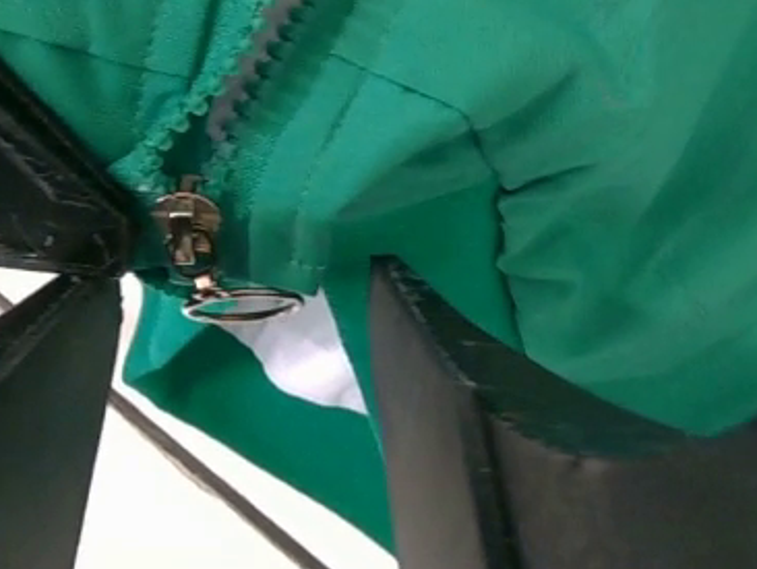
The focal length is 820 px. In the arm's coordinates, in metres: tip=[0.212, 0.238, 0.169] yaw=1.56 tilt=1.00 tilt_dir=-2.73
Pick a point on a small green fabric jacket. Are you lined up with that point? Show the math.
Small green fabric jacket: pixel (586, 92)
Where the gripper would land if lowered straight down: (240, 272)
Error right in the picture ≈ 0.056 m
Error up in the picture ≈ 0.033 m
Picture right, in the arm's axes = (cos(yaw), sin(yaw)) = (cos(1.56), sin(1.56)) = (0.011, 1.000)
Picture up, in the arm's axes = (-sin(yaw), cos(yaw)) = (-1.000, 0.011)
Move = error right × picture right + error up × picture up = 0.056 × (0.011, 1.000) + 0.033 × (-1.000, 0.011) = (-0.032, 0.056) m
New position = tip + move = (0.212, 0.238) + (-0.032, 0.056) = (0.180, 0.294) m
Distance to move = √((-0.032)² + 0.056²) = 0.064 m
Lined up (within 0.02 m)? 0.064 ≥ 0.02, so no
